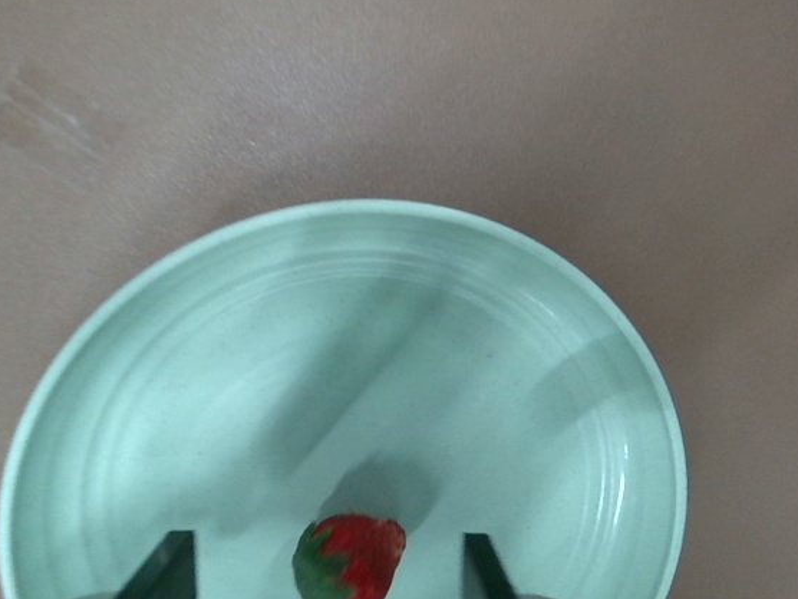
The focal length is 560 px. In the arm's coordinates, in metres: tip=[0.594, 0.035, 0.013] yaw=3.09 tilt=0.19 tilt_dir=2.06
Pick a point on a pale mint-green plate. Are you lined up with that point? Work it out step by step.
Pale mint-green plate: pixel (404, 361)
Spot straight below the gripper: (329, 552)
Gap right in the image ~ 0.025 m
Gap up in the image ~ 0.052 m
Image right, in the arm's axes = (cos(yaw), sin(yaw)) = (cos(3.09), sin(3.09)) = (-0.999, 0.052)
Image up, in the arm's axes = (-sin(yaw), cos(yaw)) = (-0.052, -0.999)
Move = gap right * image right + gap up * image up = 0.025 * (-0.999, 0.052) + 0.052 * (-0.052, -0.999) = (-0.028, -0.051) m
New position = tip + move = (0.594, 0.035) + (-0.028, -0.051) = (0.566, -0.016) m
Length of the move = sqrt((-0.028)**2 + (-0.051)**2) = 0.058 m
Lined up (within 0.02 m)? 0.058 >= 0.02, so no
